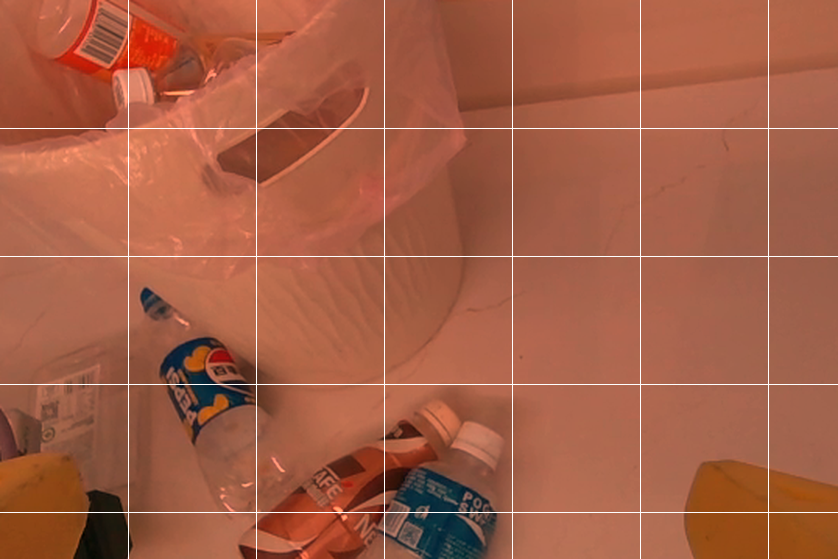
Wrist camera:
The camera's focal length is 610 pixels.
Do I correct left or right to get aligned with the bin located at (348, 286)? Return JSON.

{"value": "left"}

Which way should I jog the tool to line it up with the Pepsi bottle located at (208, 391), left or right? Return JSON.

{"value": "left"}

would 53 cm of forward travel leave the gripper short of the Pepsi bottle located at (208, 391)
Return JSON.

{"value": false}

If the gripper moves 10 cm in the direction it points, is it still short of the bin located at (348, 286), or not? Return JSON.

{"value": true}

